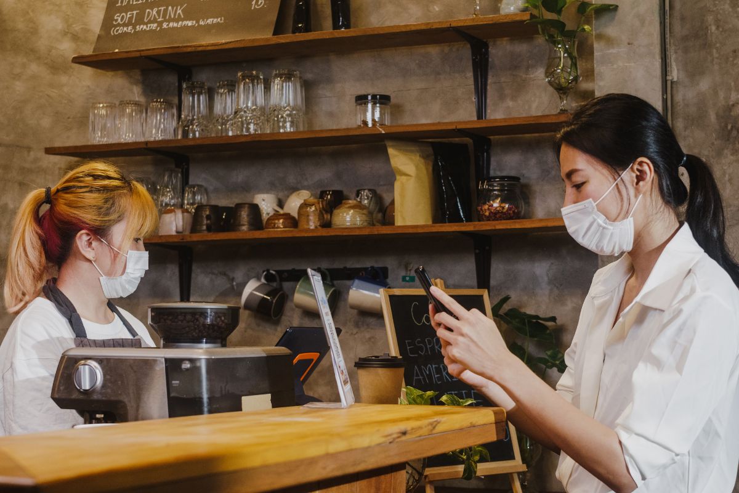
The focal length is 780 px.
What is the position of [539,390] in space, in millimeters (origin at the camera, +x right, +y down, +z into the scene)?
(314, 265, 1443)

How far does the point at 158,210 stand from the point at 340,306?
3.16ft

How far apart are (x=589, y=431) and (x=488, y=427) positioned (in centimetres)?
22

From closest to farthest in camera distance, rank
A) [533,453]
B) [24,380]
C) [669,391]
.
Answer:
[669,391] < [24,380] < [533,453]

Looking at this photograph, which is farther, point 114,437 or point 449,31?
point 449,31

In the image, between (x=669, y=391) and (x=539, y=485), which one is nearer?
(x=669, y=391)

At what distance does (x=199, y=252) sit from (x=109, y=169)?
1.62 metres

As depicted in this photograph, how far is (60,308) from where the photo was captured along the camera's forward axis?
202cm

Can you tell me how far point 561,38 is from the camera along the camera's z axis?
123 inches

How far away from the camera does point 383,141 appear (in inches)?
136

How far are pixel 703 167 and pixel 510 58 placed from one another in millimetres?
1829

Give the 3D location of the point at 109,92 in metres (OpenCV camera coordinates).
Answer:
(-1.35, -0.79, 4.05)

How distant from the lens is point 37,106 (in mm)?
4133

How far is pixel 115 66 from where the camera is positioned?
12.6 feet

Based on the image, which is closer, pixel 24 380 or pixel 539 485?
pixel 24 380

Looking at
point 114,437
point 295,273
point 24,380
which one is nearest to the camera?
point 114,437

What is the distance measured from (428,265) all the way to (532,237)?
0.47 meters

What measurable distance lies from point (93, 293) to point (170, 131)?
169 cm

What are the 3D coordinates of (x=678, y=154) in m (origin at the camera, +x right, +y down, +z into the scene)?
(0.69, -0.20, 1.74)

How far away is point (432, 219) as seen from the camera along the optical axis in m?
3.28

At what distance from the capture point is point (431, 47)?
3551 millimetres

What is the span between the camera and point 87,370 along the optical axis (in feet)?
4.30

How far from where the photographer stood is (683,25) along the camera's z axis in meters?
2.99
